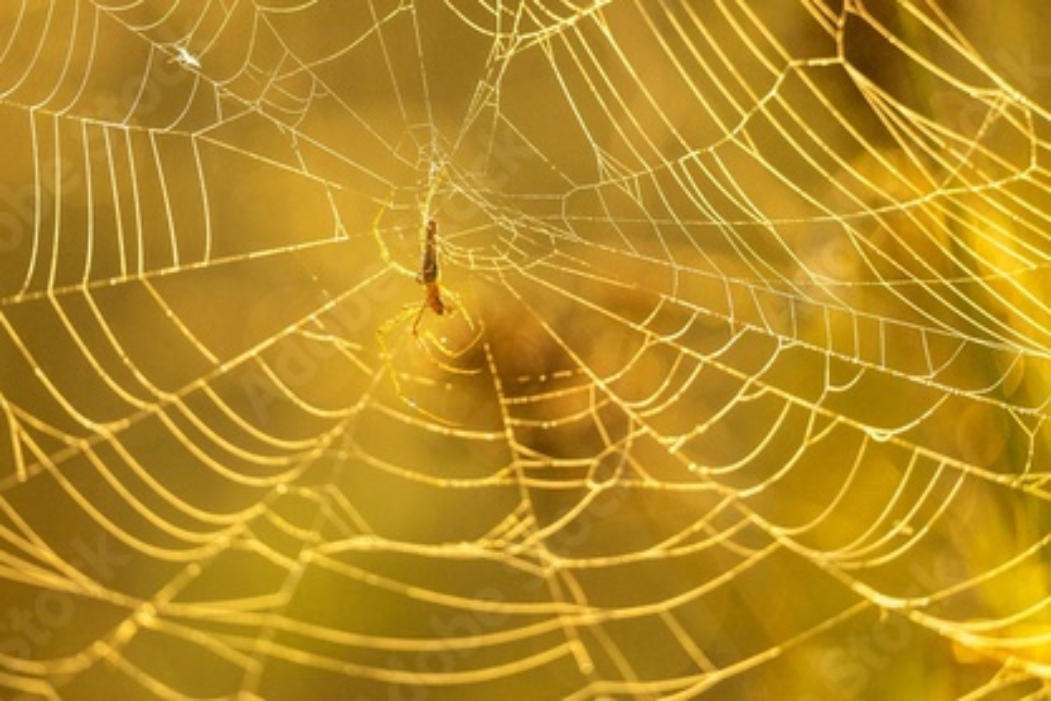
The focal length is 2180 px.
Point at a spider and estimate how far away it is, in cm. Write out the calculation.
Position in the image: (429, 276)
Edges: (414, 334), (432, 220)
Size in the image = √((432 − 414)² + (334 − 220)²) = 115 px
Real size ≈ 1.1 cm
Depth = focal length × real size ÷ size in the image = 2180 × 1.1 ÷ 115 = 20.9 cm
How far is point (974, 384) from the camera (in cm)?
21.0
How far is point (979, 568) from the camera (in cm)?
21.5
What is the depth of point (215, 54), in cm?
21.8
